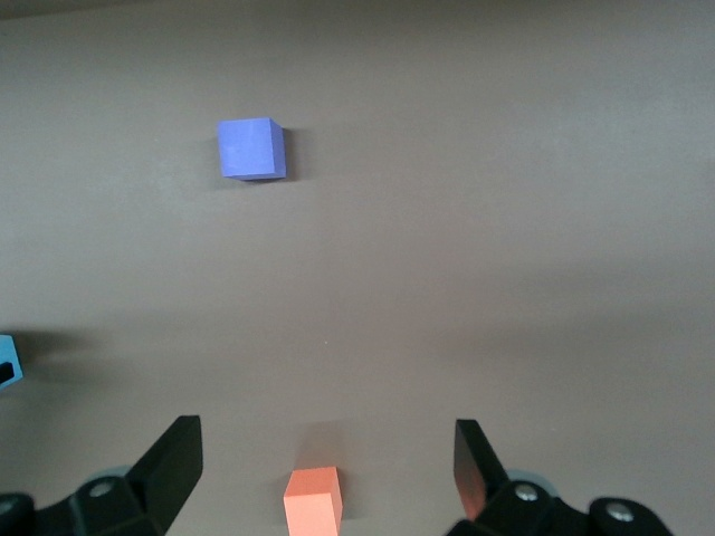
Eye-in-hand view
Sweeping left in the camera image, does the gripper travel away from or toward the purple block at (251, 149)? -> toward
In a sideways sweep starting at the far right edge of the camera view, does the gripper line up with the orange block at (314, 504) before or after its current spot? -> after
